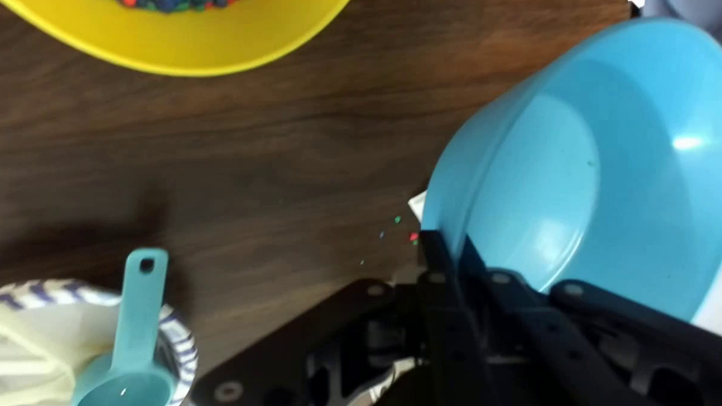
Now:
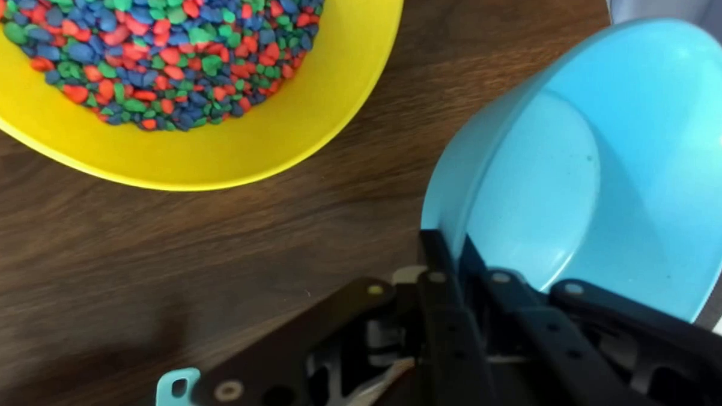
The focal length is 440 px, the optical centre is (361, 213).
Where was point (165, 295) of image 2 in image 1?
[143, 180]
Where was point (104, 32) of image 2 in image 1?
out of view
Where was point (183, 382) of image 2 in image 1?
[151, 262]
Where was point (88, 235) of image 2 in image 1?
[70, 110]
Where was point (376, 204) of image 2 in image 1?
[357, 121]
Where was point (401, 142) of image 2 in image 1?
[389, 61]
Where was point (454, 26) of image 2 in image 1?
out of view
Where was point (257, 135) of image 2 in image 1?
[237, 27]
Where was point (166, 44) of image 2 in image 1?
out of view
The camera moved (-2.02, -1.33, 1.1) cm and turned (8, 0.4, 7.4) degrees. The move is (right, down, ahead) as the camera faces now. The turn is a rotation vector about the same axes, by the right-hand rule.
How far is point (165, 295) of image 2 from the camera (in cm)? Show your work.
Same point in image 1: (143, 180)
Lens distortion: small
Without the rotation = (143, 180) rotated by (-8, -0.4, -7.4) degrees = (140, 270)
Shift in x = 140 − 165 = -25 px
Pixels from centre = 140 − 361 = -221 px
Depth = (focal length × move right − pixels from centre × move ahead) / shift = (440 × (-2.02) − (-221) × 1.1) / (-25) = (-888.8 − (-243.1)) / (-25) = -645.7 / (-25) = 25.8 cm
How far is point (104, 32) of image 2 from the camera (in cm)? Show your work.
Same point in image 1: out of view, so can't triangulate
Depth ≈ 16.9 cm
